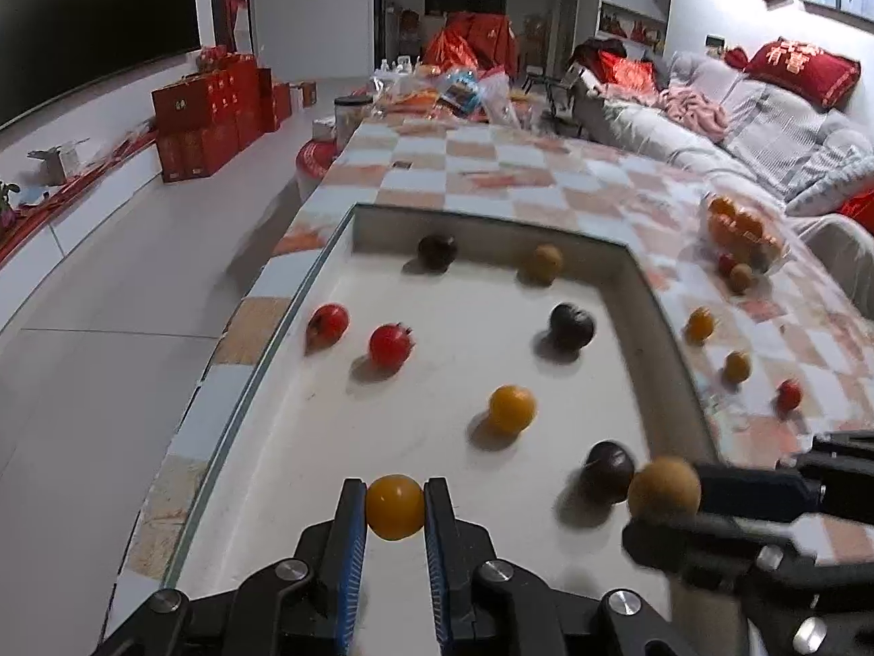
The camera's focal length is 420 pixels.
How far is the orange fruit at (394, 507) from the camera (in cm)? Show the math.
Physical size ≈ 1.9 cm
Opposite edges: (393, 475), (396, 540)
Size in pixels = √((396 − 393)² + (540 − 475)²) = 65 px
Depth = focal length × physical size ÷ size in pixels = 420 × 1.9 ÷ 65 = 12.3 cm
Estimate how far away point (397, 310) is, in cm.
25.3
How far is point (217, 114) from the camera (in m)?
1.699
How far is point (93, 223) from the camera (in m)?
1.408
